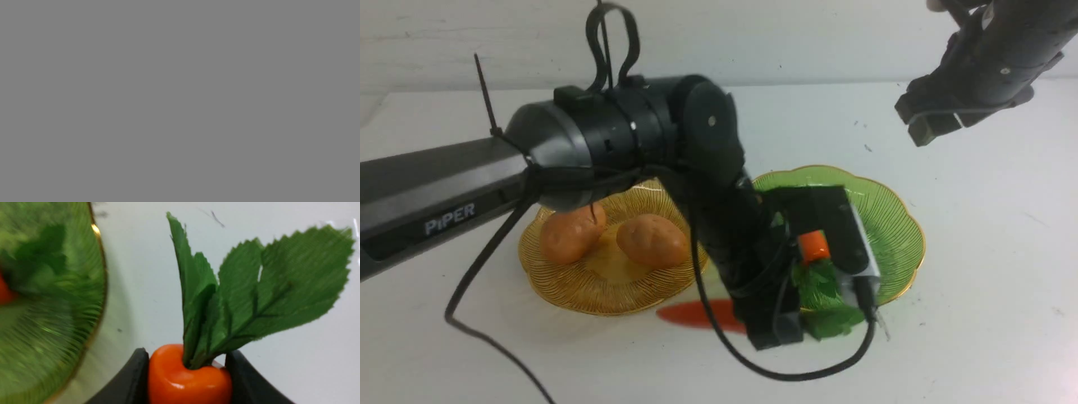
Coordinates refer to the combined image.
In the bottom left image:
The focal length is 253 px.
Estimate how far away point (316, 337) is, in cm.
25.1
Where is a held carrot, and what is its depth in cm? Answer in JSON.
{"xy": [188, 387], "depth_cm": 8.4}
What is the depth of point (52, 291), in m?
0.203
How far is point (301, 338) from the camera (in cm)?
24.8
